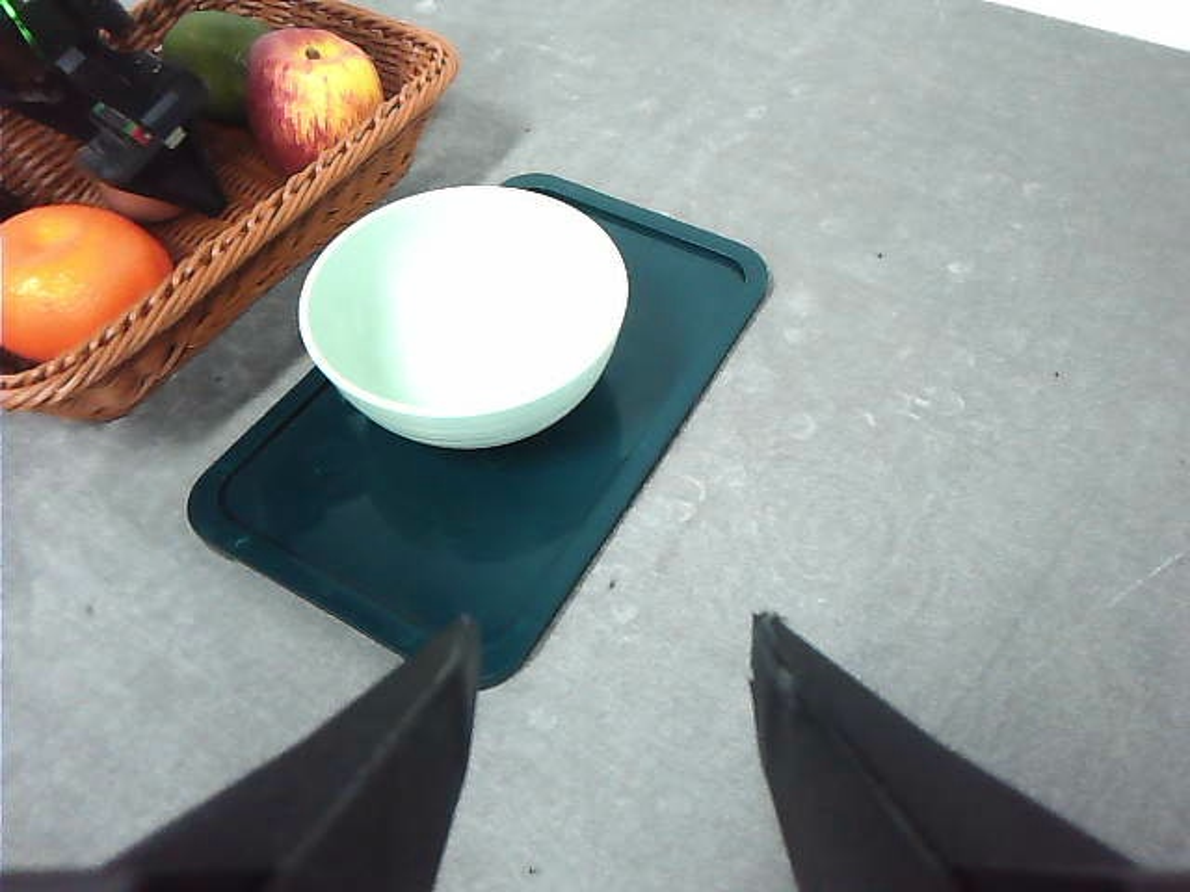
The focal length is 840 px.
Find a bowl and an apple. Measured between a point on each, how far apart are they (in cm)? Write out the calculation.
Bowl: at (460, 314), depth ≈ 39.5 cm
Apple: at (311, 82), depth ≈ 41.5 cm
Difference in the image plane ≈ 13.9 cm
Depth difference = 41.5 − 39.5 = 2.0 cm
Distance = √(difference in the image plane² + depth difference²) = √(13.9² + 2.0²) = 14.0 cm
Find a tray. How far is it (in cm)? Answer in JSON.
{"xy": [391, 530], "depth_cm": 35.0}
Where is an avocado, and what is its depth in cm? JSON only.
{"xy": [209, 41], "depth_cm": 45.8}
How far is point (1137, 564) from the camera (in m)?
0.344
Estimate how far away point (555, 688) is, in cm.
31.6
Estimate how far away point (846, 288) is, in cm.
43.6
